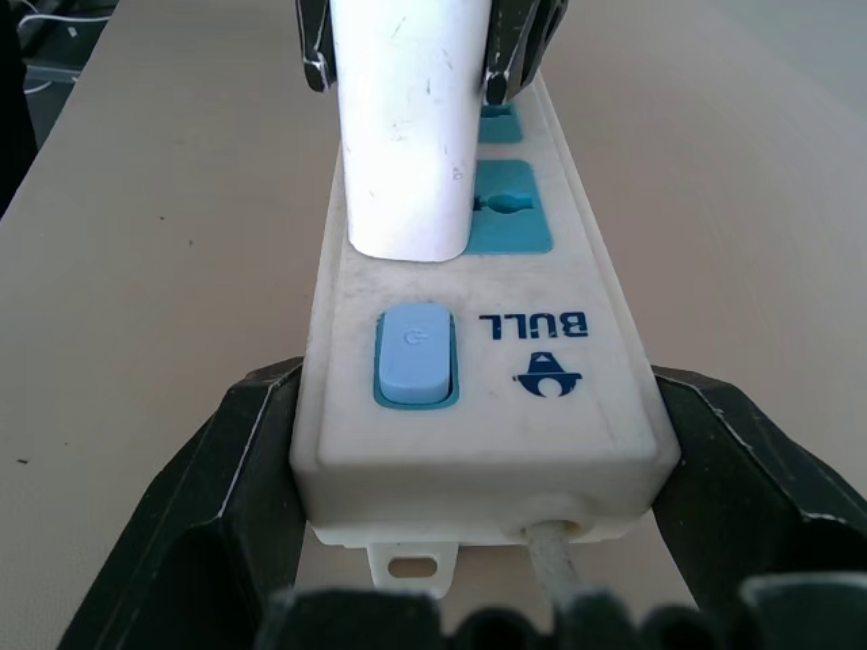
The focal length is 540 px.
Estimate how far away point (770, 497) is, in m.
0.061
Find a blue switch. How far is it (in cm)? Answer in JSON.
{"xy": [409, 355], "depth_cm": 8.1}
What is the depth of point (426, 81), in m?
0.078
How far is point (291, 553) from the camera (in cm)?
7.6
